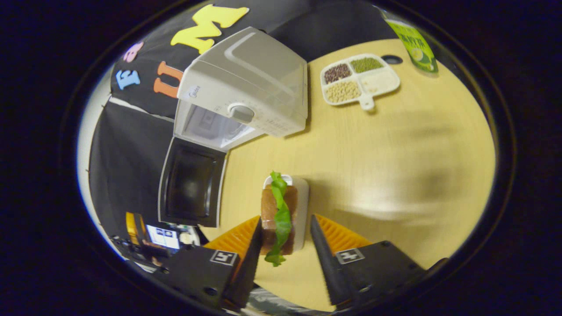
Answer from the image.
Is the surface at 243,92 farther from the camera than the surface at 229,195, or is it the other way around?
The surface at 229,195 is deeper.
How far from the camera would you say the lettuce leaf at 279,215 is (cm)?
Estimated at 11.4 cm.
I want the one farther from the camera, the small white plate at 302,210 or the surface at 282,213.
The farther one is the small white plate at 302,210.
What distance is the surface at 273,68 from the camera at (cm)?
Approximately 21.1 cm.
